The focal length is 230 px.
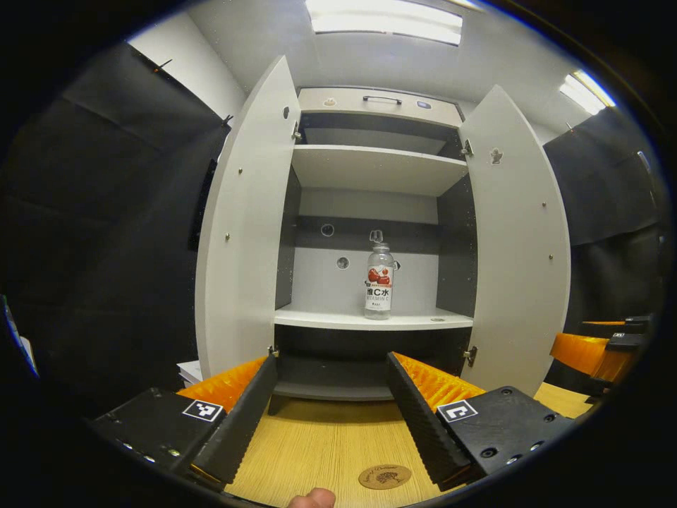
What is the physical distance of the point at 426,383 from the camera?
0.10 meters

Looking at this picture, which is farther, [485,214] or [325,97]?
[325,97]

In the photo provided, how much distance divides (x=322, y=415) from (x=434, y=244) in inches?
26.27

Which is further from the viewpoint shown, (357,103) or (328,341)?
(328,341)

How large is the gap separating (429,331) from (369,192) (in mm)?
546

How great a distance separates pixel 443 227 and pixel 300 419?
743 mm

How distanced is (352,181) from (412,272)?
1.206 feet

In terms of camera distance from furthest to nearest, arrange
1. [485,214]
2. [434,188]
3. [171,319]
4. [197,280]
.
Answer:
[171,319] > [434,188] > [485,214] > [197,280]

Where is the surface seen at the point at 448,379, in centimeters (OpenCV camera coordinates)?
(6.1, 7.8, 9.5)

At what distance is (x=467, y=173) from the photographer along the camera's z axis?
48.2 cm

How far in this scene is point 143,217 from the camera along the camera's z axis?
0.60 m

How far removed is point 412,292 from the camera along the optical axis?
2.216 feet

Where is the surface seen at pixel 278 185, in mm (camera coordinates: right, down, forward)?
(-112, -147, 395)

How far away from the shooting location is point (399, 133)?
0.56 metres

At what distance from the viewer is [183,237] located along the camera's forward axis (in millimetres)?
839

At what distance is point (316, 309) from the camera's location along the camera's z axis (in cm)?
63.7

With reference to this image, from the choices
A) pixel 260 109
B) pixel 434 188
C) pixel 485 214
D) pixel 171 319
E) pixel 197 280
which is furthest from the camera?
pixel 171 319

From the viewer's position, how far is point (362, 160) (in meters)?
0.51

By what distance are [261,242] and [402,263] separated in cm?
47.6

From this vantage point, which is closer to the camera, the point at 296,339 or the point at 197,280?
the point at 197,280

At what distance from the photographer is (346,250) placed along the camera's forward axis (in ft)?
2.24

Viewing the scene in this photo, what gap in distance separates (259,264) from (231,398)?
0.26 metres

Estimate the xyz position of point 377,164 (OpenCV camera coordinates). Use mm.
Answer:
(100, -258, 528)
